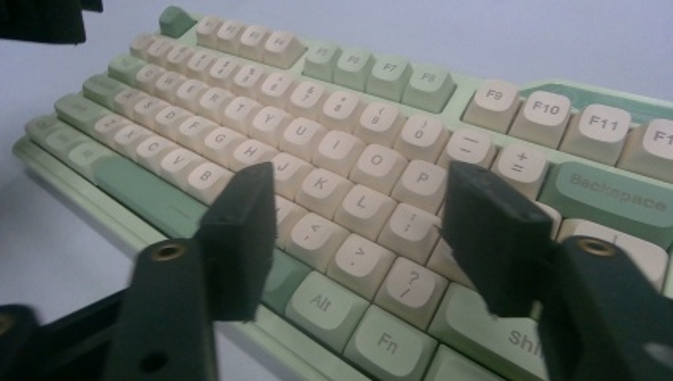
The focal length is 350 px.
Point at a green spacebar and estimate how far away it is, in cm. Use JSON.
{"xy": [167, 208], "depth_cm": 14.0}
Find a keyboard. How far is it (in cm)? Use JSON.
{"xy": [227, 94], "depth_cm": 17.4}
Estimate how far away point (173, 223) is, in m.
0.14
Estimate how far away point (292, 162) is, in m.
0.14
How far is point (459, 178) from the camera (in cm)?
8.6
